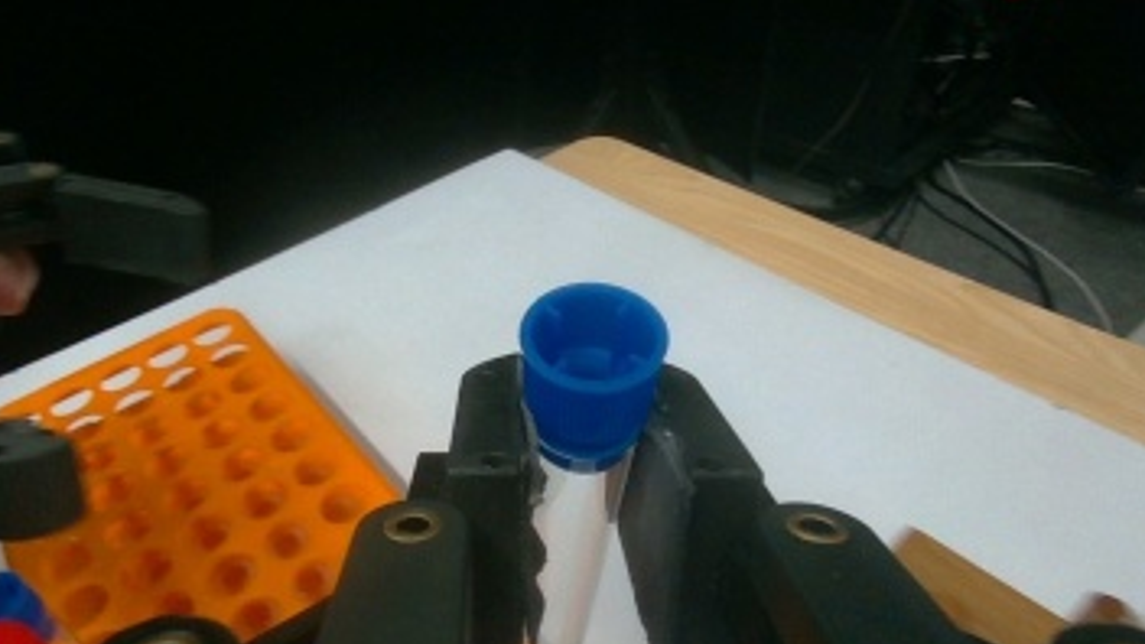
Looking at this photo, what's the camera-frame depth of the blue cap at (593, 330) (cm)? ~7.1 cm
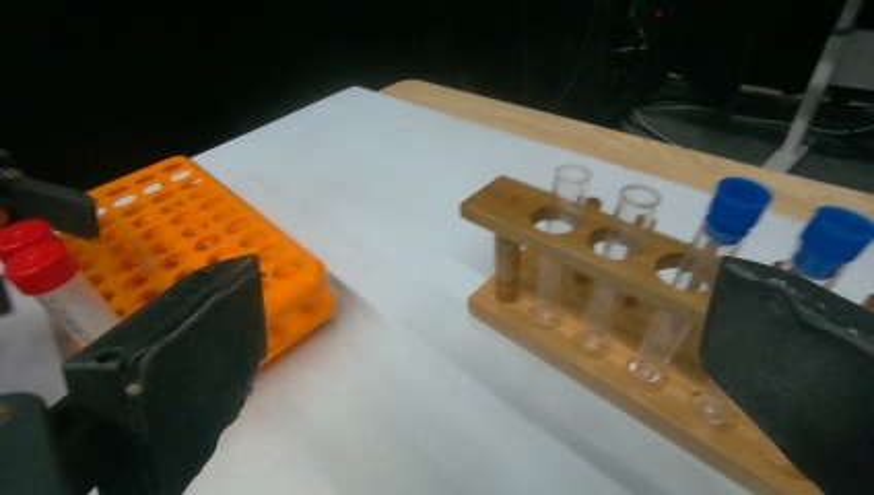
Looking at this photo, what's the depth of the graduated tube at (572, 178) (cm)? ~19.1 cm
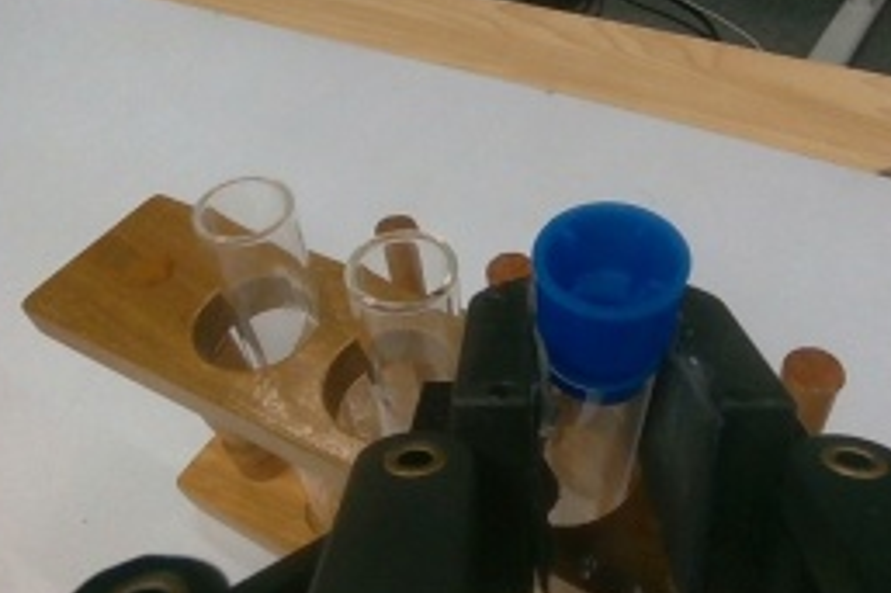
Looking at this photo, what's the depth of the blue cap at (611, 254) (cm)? ~7.7 cm
